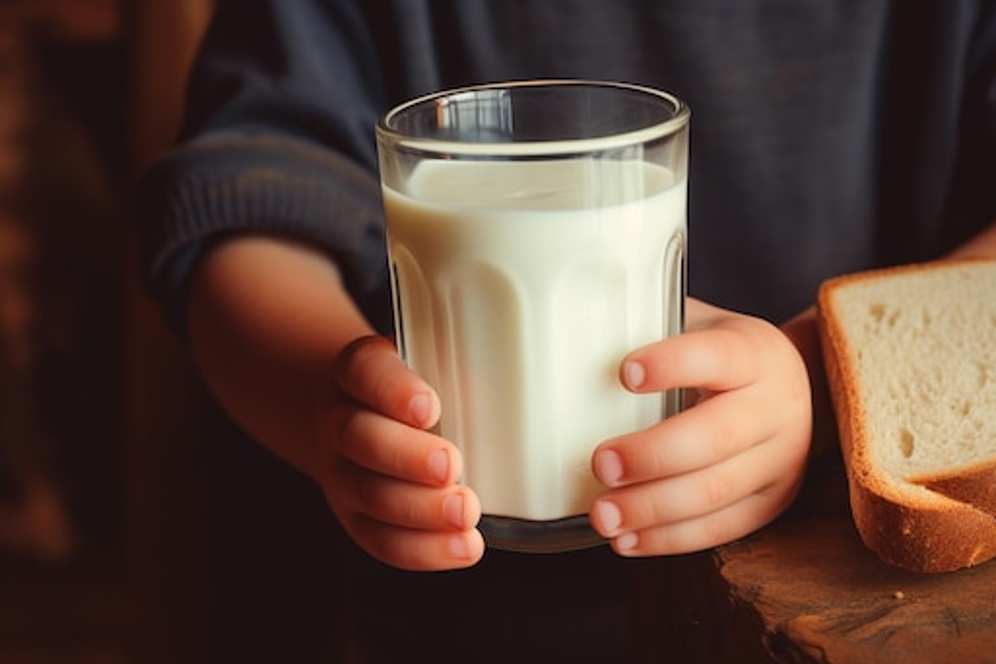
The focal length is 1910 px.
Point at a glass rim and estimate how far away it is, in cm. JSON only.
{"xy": [532, 148], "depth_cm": 46.1}
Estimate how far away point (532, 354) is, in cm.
49.4
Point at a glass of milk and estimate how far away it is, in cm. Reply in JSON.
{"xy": [536, 282], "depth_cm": 48.3}
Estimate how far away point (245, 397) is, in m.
0.621
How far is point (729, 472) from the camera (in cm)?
50.9
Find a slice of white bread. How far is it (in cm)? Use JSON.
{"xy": [987, 402], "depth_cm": 53.7}
